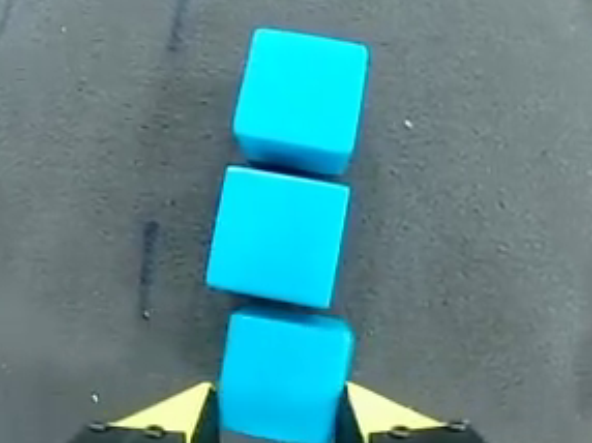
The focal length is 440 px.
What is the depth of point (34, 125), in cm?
14.0
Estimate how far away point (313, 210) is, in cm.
10.3
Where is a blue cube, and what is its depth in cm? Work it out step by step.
Position in the image: (305, 81)
Opposite edges: (240, 92), (359, 112)
Apparent size = √((359 - 240)² + (112 - 92)²) = 121 px
Physical size ≈ 3.0 cm
Distance from the camera = focal length × physical size / apparent size = 440 × 3.0 / 121 = 10.9 cm
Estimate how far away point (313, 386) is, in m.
0.095
